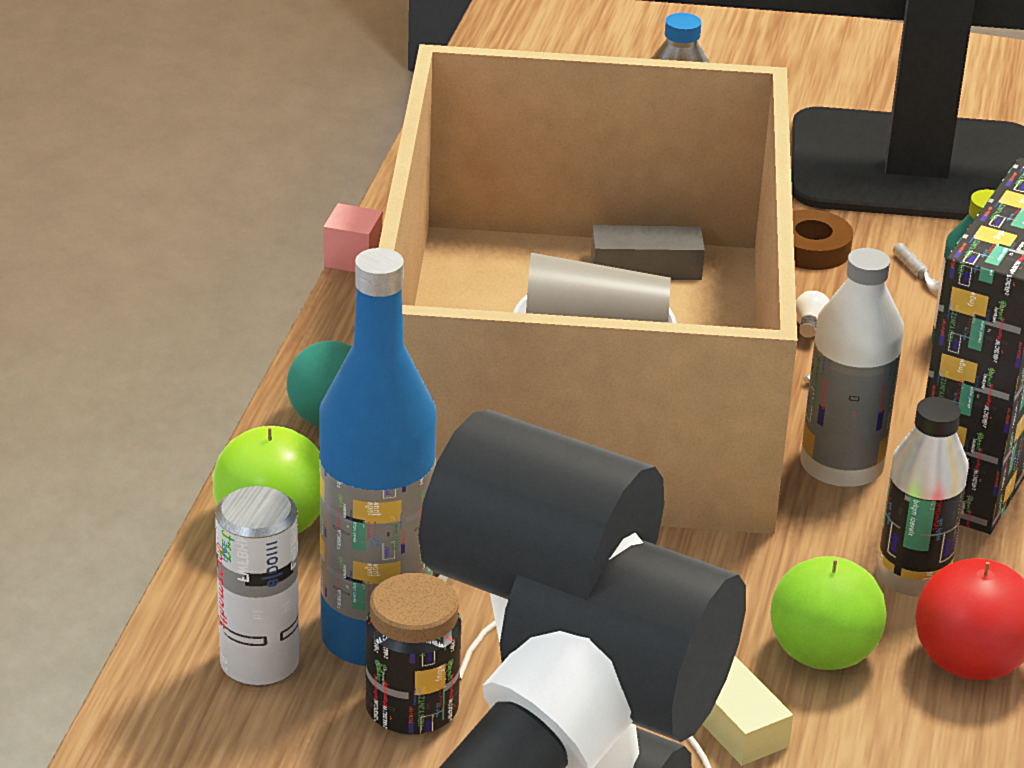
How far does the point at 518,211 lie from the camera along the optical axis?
2265 millimetres

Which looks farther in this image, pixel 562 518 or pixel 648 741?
pixel 648 741

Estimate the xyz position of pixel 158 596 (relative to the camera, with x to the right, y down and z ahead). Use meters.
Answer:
(-0.246, 0.148, 1.870)

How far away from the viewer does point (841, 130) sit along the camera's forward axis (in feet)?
7.969

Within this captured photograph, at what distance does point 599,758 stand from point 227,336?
2289 mm

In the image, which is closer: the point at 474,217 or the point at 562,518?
the point at 562,518

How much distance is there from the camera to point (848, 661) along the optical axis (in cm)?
180.3

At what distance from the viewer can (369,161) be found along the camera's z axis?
392.0cm

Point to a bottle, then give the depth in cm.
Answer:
(372, 459), 171.7 cm

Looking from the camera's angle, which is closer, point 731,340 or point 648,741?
point 648,741

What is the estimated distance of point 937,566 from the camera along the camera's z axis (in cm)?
188.7

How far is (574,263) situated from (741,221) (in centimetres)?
30.9

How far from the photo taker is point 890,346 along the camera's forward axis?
1.939m

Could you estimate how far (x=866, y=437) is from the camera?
1.980 metres

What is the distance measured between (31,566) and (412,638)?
4.922 ft

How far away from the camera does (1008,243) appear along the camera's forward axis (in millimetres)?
1877

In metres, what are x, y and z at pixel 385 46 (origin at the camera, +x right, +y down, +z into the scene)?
(-0.199, -0.530, 4.215)

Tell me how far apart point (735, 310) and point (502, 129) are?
0.245 m
